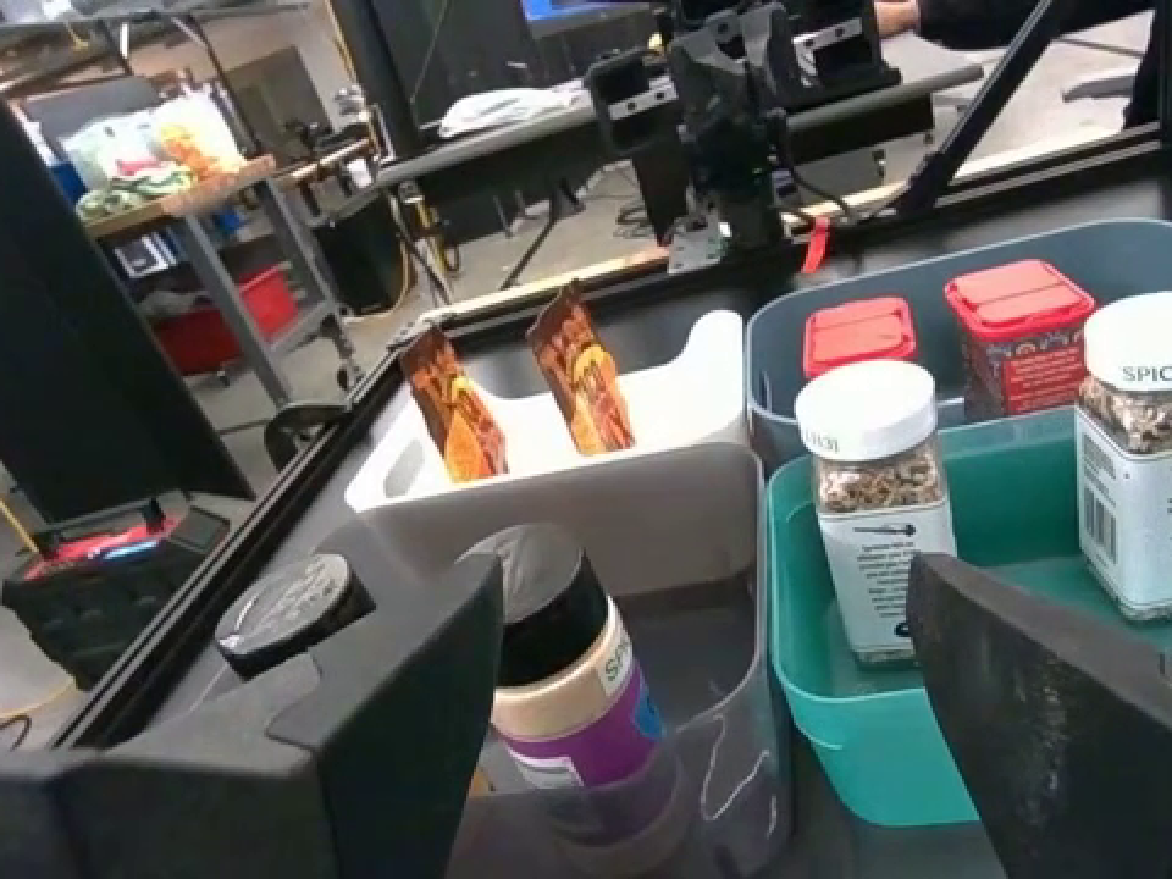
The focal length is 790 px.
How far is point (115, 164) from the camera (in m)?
2.696
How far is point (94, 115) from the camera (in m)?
3.268
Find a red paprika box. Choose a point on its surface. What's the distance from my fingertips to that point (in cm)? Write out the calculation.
Where the fingertips would meet: pixel (710, 584), depth: about 11.0 cm
Red paprika box: pixel (860, 330), depth: about 35.6 cm
Ahead = object depth - fingertip depth = 35.6 - 11.0 = 24.6 cm
Right of the fingertips: about 9.1 cm
Down from the fingertips: about -7.1 cm
Straight-line distance = sqrt(ahead^2 + right^2 + down^2) = sqrt(24.6^2 + 9.1^2 + (-7.1)^2) = 27.2 cm
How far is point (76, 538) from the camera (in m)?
1.928
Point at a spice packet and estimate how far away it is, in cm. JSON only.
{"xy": [577, 367], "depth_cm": 39.3}
